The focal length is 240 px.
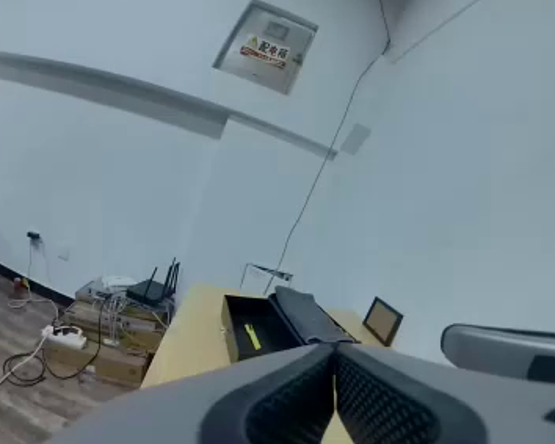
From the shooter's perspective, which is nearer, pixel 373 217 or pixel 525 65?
pixel 525 65

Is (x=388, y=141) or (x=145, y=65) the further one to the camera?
(x=145, y=65)

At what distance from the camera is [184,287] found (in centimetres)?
134.9

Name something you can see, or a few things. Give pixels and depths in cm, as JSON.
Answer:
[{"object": "wall panel", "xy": [267, 47], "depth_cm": 126.4}]

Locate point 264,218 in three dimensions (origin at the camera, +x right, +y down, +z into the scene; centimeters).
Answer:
(-7.7, -1.8, 137.0)

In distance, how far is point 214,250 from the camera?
135.2cm

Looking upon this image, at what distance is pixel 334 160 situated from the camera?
1377mm

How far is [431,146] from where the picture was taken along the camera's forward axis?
706 millimetres

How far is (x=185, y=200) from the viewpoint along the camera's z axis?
138.8cm

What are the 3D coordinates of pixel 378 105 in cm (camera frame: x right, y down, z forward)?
(54.7, -66.7, 117.1)

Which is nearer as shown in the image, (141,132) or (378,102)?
(378,102)

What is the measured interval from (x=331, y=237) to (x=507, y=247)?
0.898 m

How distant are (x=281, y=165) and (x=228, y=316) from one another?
3.303 feet

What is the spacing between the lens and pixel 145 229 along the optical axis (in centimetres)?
136.6

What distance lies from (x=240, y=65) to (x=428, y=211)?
1.286 m

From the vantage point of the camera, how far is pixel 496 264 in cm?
39.4

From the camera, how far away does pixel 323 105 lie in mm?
1282

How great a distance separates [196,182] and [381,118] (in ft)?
3.592
